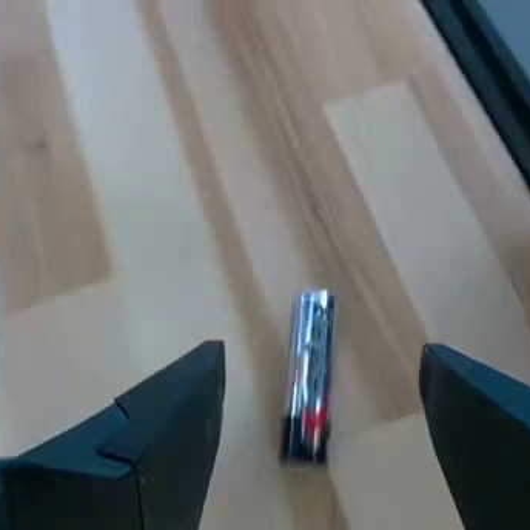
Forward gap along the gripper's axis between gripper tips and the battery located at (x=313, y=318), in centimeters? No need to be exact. 4 cm
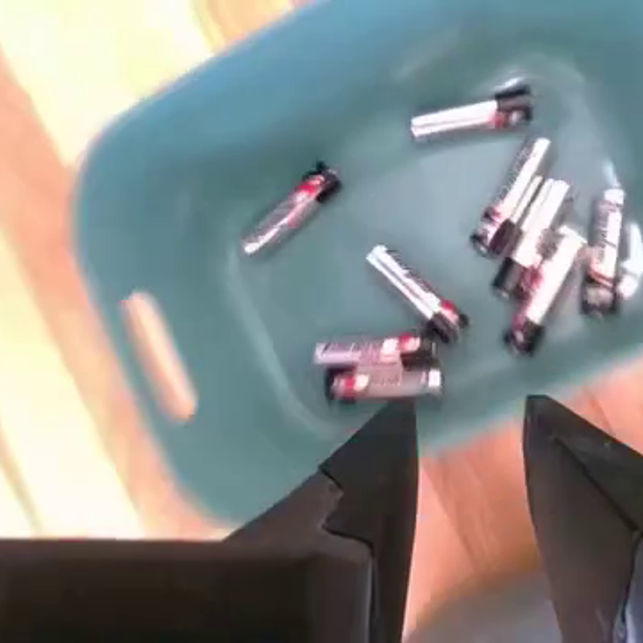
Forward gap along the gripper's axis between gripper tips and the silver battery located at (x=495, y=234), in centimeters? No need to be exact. 13 cm
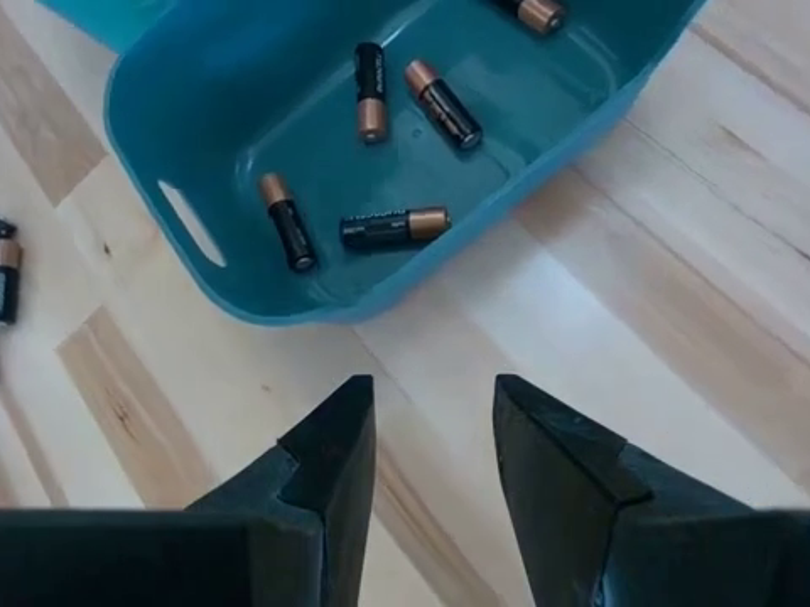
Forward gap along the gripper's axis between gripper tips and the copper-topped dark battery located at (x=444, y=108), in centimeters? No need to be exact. 17 cm
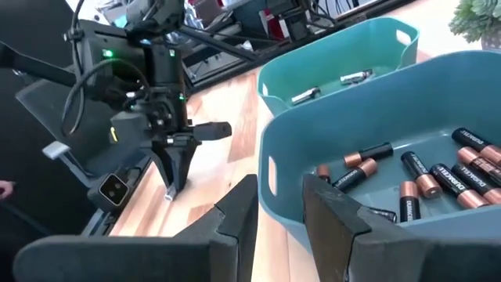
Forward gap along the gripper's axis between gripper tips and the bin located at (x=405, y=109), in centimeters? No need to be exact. 15 cm
